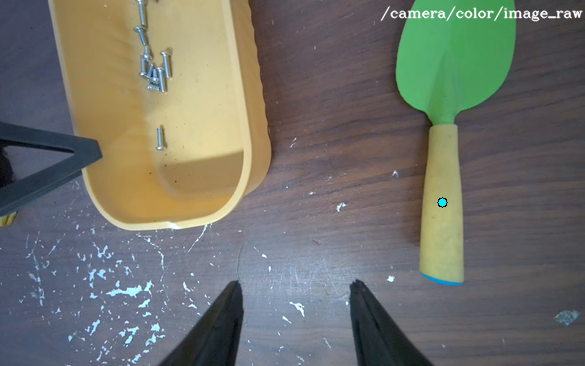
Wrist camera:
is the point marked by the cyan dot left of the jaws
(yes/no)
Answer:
no
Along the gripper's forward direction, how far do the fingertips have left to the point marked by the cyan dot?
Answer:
That'd be 5.6 cm.
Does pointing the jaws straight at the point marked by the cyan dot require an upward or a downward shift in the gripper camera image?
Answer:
Up in the wrist-cam view.
